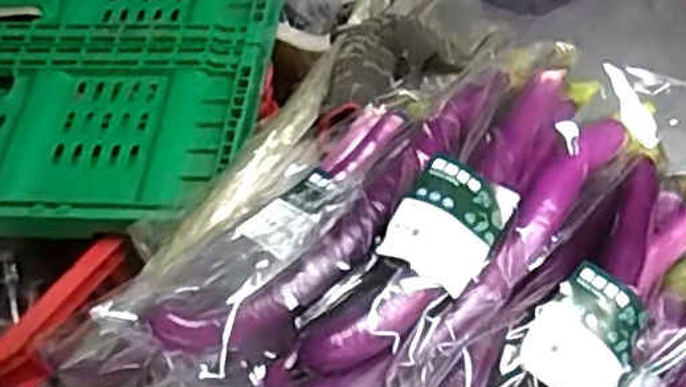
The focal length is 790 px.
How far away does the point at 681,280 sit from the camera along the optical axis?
0.523 metres

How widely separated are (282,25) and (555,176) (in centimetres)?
44.5

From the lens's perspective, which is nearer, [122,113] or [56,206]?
[56,206]

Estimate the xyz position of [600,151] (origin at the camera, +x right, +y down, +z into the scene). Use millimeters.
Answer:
(174, -28, 525)

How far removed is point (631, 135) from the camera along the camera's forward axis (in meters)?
0.529

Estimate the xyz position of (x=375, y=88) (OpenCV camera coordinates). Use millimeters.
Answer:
(28, -86, 660)

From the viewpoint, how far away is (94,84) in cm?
81.5

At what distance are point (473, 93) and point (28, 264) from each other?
1.643 ft

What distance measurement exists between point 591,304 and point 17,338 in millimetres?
481

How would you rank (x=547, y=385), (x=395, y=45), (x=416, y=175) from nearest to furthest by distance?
(x=547, y=385), (x=416, y=175), (x=395, y=45)

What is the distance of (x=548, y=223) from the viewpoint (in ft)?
1.598

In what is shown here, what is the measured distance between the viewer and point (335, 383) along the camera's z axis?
0.406m

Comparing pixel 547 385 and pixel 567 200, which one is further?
pixel 567 200

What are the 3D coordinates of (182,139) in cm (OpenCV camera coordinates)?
(-14.8, -4.9, 75.4)

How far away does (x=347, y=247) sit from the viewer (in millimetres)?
470

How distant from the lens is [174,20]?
2.814ft

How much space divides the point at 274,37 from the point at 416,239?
18.18 inches

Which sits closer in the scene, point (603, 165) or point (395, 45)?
point (603, 165)

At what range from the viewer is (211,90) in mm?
780

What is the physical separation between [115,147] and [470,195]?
16.28 inches

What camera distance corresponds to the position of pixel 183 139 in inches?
29.61

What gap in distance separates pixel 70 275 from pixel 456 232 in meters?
0.396

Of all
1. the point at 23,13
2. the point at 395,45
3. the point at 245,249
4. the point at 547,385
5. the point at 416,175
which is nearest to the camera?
the point at 547,385
